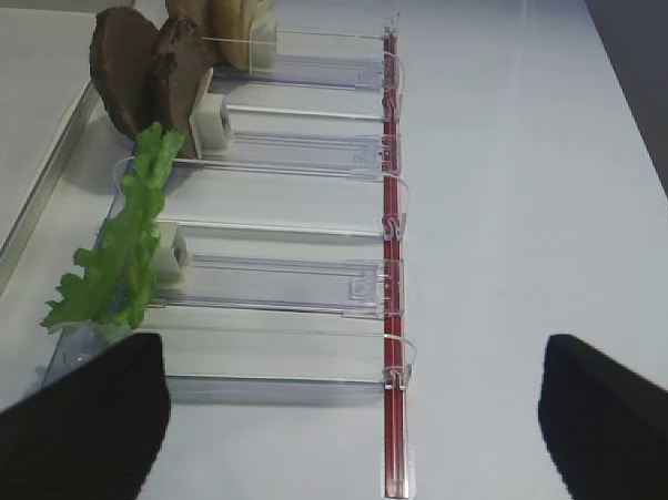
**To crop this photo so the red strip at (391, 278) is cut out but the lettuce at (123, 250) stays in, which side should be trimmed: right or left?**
Right

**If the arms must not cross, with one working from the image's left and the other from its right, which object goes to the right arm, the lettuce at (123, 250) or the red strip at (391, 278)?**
The red strip

